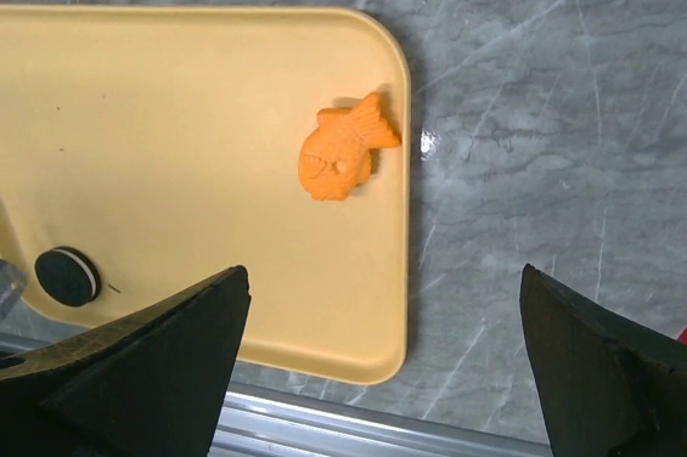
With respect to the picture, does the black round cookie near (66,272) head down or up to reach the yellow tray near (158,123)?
up
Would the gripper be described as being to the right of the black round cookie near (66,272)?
Yes
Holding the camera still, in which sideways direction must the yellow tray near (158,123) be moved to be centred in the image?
right
